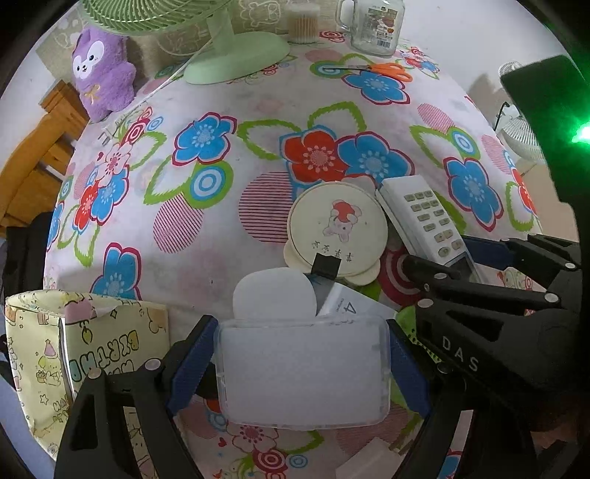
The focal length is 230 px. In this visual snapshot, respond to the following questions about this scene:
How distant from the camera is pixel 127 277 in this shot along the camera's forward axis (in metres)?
0.168

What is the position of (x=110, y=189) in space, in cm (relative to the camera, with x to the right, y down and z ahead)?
(-22.8, -8.3, 19.8)

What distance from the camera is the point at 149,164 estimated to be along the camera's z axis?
7.87 inches

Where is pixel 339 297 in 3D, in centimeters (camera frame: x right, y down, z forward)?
(2.5, 2.4, 13.1)

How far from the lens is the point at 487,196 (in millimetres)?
169

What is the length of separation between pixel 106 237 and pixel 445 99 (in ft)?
1.516

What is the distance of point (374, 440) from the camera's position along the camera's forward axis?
12.6 centimetres

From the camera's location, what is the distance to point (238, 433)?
0.133 metres

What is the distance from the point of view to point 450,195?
0.170 metres

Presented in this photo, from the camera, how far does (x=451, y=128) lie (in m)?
0.192

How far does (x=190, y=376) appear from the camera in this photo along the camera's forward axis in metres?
0.075

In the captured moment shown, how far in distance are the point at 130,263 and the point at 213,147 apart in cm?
14.0

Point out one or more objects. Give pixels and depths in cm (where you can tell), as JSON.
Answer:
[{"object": "yellow birthday paper bag", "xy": [74, 350]}, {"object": "white oval puff", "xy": [274, 294], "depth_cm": 14.3}]

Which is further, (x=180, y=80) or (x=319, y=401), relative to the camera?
(x=180, y=80)

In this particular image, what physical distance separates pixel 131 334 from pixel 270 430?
0.121 meters

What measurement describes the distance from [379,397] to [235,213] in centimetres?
16.2

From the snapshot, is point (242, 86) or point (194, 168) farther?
point (242, 86)

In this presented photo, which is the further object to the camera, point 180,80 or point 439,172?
point 180,80
